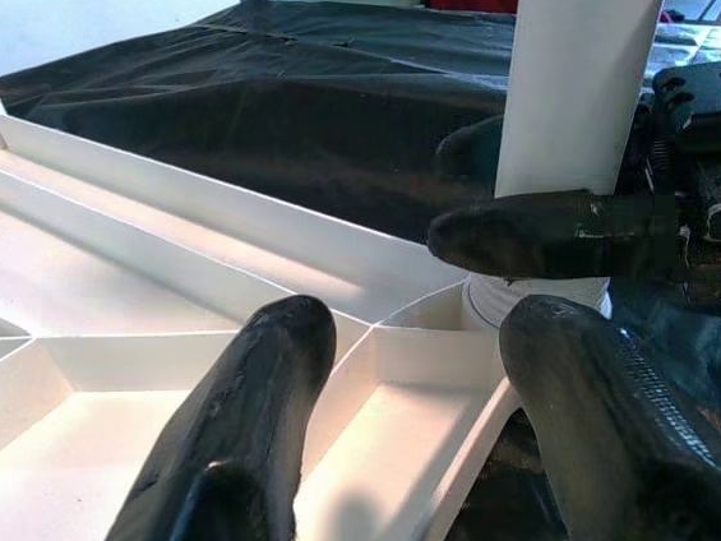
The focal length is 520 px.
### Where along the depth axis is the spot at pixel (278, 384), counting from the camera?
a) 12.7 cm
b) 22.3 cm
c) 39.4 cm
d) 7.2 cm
d

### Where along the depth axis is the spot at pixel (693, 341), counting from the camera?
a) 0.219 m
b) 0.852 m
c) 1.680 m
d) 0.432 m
a

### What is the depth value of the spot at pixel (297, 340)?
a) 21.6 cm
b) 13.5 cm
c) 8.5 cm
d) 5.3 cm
c

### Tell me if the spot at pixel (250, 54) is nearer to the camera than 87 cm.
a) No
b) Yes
b

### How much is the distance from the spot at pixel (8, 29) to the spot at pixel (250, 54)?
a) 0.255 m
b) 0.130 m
a

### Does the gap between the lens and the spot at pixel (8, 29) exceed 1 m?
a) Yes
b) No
b

